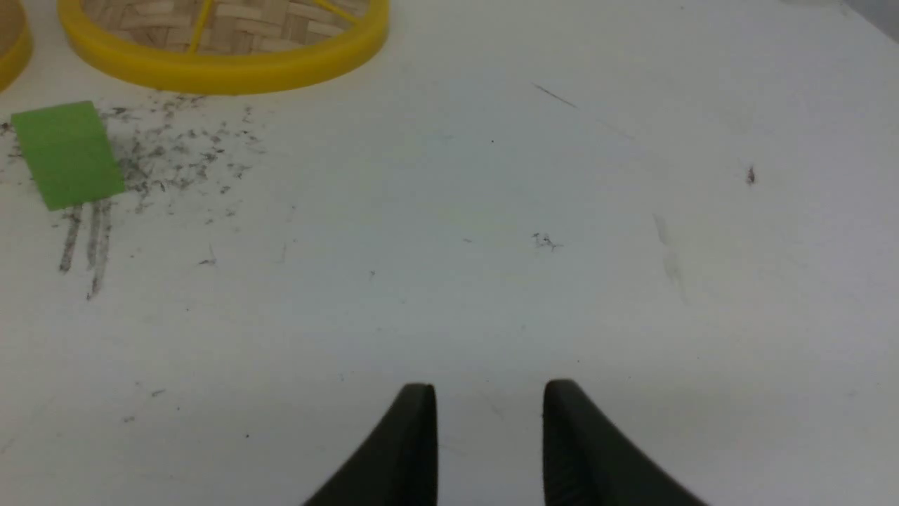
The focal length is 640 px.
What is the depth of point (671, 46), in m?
0.493
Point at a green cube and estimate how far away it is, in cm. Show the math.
Location: (67, 150)
Opposite edges: (52, 106), (84, 202)
Size in the image = √((84 - 52)² + (202 - 106)²) = 101 px
Actual size ≈ 4.6 cm
Depth = focal length × actual size / size in the image = 640 × 4.6 / 101 = 29.1 cm
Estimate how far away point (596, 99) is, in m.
0.423
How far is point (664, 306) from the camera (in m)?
0.292
